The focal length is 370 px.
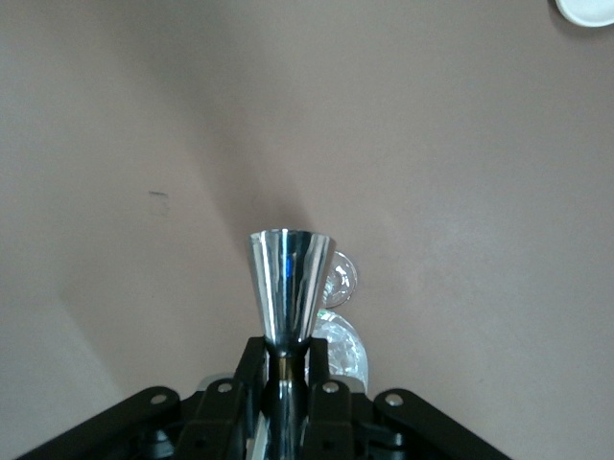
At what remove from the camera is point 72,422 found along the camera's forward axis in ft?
1.614

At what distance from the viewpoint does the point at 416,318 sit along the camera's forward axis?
39.7 cm

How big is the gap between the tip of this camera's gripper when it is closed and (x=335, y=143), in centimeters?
23.5

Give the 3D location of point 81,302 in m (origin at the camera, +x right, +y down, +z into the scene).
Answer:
(-0.266, 0.079, 0.428)

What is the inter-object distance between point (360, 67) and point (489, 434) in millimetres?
436

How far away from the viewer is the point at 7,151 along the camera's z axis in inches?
14.80

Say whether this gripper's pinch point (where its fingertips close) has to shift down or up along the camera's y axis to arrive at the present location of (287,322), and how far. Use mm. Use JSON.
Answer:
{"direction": "up", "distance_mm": 28}

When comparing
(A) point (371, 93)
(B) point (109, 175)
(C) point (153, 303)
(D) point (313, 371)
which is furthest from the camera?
(C) point (153, 303)

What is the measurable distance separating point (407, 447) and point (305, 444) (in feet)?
0.113

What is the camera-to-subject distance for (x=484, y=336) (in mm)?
396

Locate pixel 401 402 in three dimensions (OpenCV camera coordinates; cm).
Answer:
(2.7, 4.9, 10.8)

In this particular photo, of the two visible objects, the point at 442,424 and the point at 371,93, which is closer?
the point at 442,424

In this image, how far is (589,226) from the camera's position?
1.143ft

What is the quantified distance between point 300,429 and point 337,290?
263 millimetres

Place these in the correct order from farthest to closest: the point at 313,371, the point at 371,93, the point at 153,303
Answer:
the point at 153,303
the point at 371,93
the point at 313,371

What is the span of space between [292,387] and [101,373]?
427 mm

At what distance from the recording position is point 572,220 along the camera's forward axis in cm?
34.8

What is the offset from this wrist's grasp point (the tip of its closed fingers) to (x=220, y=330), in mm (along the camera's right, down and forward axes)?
(-92, 48, 260)

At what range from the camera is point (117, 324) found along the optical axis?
43.4cm

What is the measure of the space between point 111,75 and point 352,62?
222 millimetres

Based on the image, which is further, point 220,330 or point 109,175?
point 220,330

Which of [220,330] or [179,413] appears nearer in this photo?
[179,413]

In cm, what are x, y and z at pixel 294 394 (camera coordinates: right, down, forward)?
(-0.6, 6.0, 13.8)

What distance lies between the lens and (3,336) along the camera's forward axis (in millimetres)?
454

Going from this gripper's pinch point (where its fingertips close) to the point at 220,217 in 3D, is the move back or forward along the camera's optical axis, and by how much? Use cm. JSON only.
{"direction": "forward", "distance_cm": 21.5}

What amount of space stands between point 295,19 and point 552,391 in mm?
467

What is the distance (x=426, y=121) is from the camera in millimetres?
331
